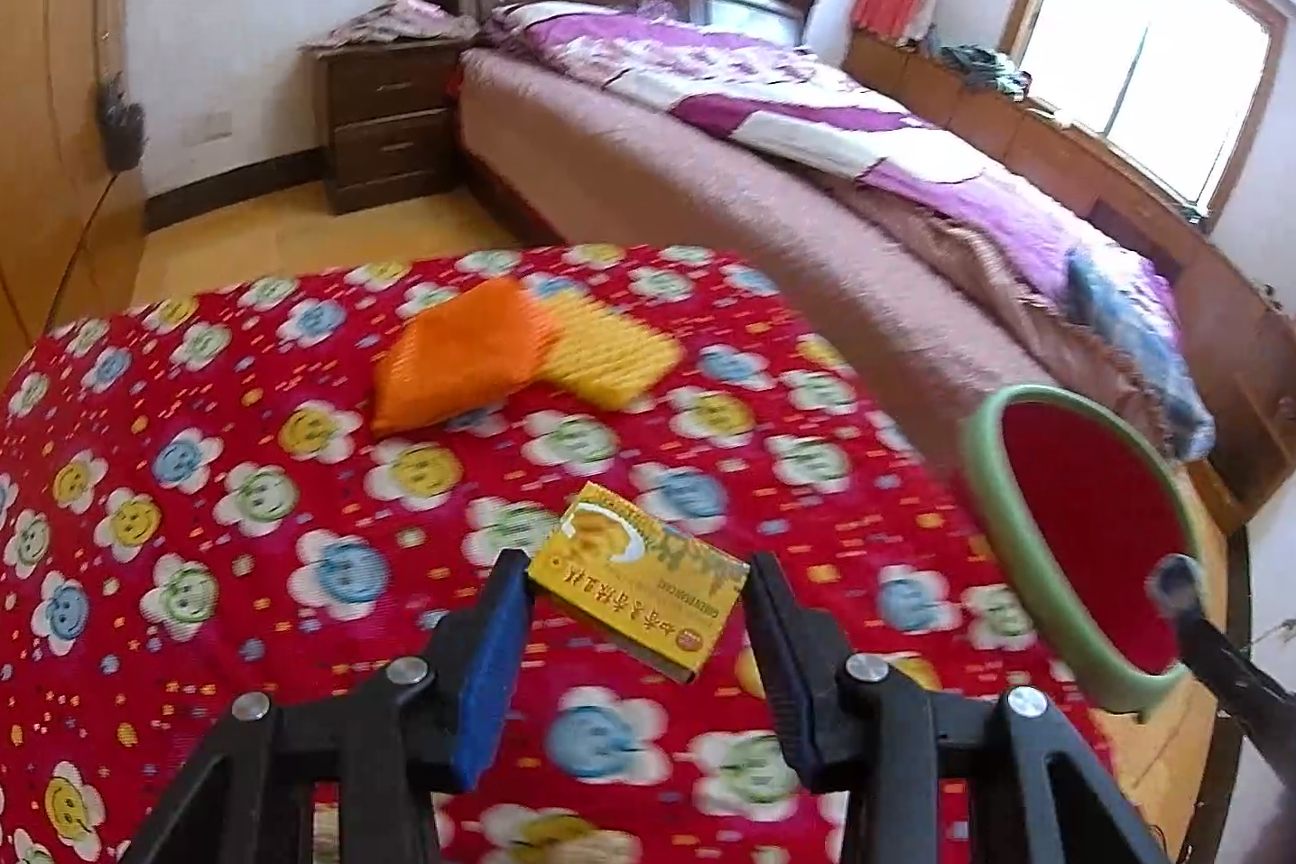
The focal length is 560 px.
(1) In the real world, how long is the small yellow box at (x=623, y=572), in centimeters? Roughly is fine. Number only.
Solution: 4
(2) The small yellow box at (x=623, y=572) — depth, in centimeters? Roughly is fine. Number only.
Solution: 11
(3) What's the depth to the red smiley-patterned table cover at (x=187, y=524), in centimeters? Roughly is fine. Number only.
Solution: 17
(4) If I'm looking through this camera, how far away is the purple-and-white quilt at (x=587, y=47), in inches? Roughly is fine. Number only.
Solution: 49
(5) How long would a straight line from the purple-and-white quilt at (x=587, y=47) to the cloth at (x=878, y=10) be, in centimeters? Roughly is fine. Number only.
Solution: 232
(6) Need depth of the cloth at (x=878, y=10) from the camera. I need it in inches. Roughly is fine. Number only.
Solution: 92
